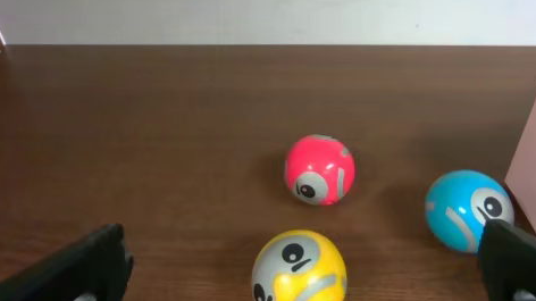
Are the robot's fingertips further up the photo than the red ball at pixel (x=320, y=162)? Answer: No.
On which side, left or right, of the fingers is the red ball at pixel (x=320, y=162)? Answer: Right.
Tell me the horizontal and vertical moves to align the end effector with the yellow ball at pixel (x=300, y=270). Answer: 0.4 centimeters left, 9.6 centimeters down.
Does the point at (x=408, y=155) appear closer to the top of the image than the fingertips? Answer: Yes.
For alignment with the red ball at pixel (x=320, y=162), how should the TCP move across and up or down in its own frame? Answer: 1.0 centimeters right, 9.2 centimeters down.
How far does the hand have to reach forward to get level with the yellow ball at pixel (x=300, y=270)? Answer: 7.3 centimeters.
